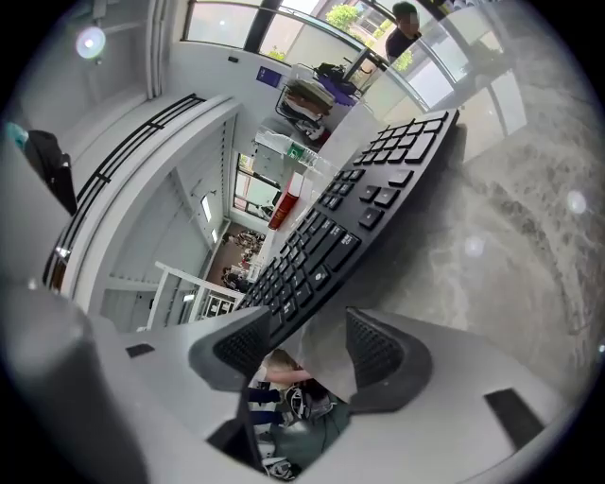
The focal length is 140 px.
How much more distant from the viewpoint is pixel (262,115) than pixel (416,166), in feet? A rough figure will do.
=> 8 feet
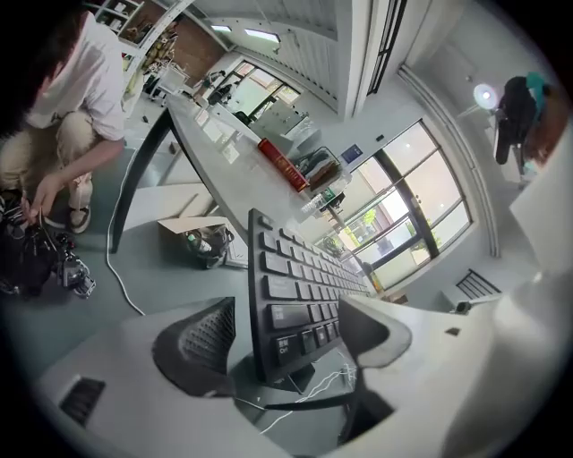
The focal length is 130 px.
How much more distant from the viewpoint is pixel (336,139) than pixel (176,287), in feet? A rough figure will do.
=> 7 feet
